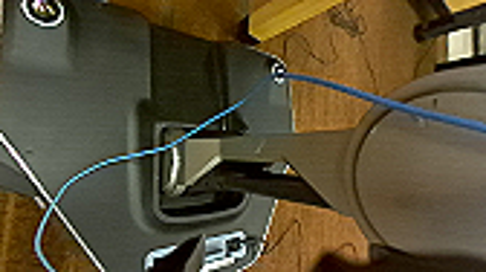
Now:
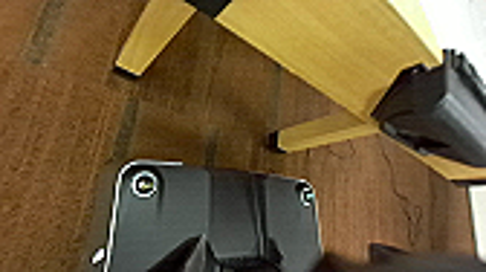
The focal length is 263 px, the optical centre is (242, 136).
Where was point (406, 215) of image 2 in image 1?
hidden
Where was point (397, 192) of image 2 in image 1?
hidden
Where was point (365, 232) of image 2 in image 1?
hidden
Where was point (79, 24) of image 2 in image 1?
out of view
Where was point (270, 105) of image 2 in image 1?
out of view
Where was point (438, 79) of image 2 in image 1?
out of view
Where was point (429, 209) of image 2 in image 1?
hidden
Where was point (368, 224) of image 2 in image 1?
hidden
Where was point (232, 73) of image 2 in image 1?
out of view
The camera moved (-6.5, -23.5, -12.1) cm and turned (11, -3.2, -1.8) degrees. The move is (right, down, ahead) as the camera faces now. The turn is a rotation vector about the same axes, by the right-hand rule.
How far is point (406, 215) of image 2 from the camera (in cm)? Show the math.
In image 1: hidden, so can't triangulate
Depth ≈ 184.7 cm
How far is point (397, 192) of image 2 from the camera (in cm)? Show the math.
In image 1: hidden, so can't triangulate
Depth ≈ 183.4 cm
